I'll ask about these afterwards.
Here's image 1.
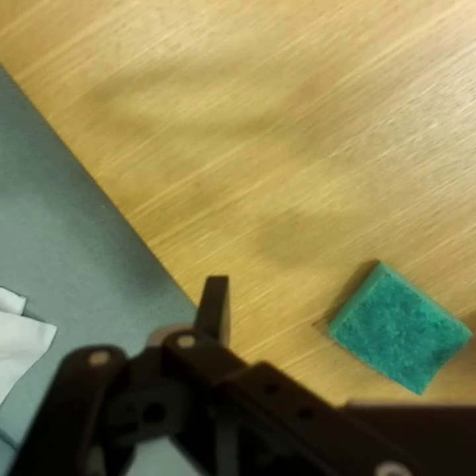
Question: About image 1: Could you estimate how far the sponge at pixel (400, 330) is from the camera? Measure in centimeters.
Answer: Approximately 34.0 cm.

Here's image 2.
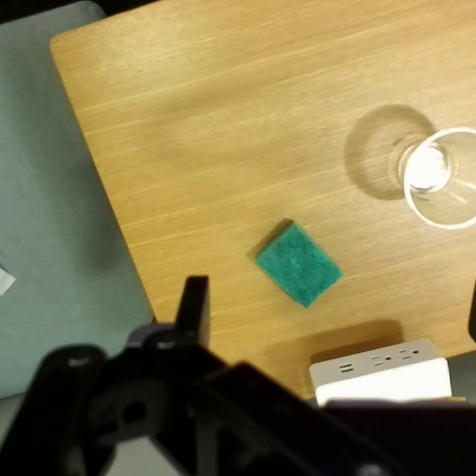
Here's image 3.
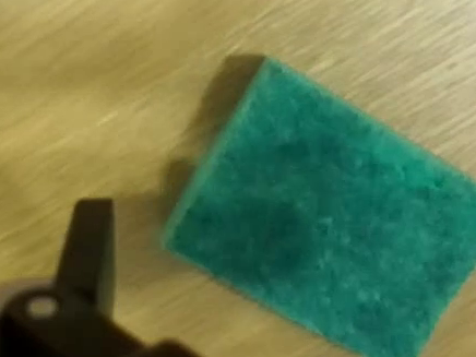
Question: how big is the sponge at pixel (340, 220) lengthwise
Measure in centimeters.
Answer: 8.8 cm, roughly.

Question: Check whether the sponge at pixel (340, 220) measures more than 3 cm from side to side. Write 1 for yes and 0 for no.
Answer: 1

